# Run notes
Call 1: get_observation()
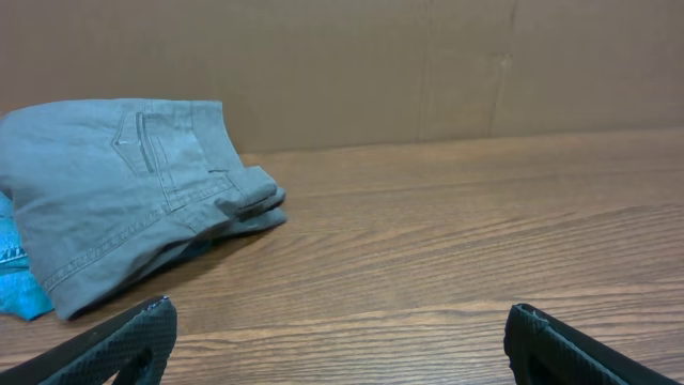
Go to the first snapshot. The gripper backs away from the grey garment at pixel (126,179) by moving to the right.
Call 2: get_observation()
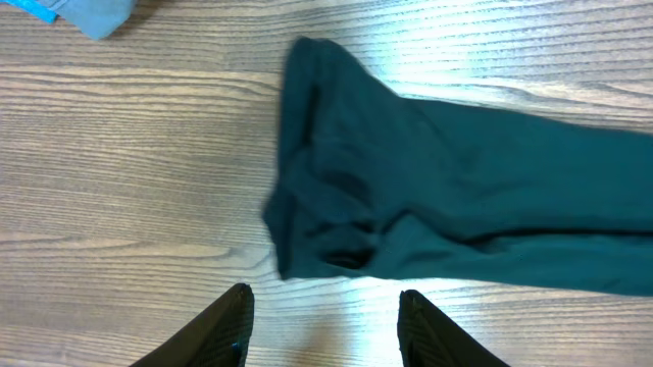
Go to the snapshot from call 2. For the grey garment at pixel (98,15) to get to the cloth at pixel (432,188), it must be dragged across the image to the right.
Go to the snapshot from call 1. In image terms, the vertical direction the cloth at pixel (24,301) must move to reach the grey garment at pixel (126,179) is up.
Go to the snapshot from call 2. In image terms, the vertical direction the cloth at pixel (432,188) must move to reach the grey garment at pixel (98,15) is up.
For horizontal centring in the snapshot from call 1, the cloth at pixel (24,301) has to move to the right.
